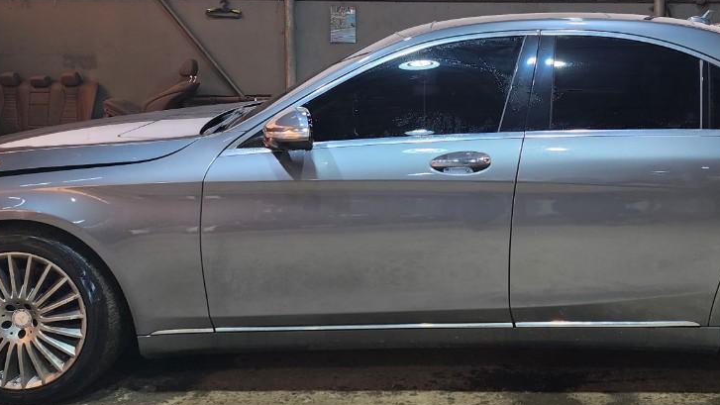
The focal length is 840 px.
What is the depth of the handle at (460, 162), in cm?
306.0
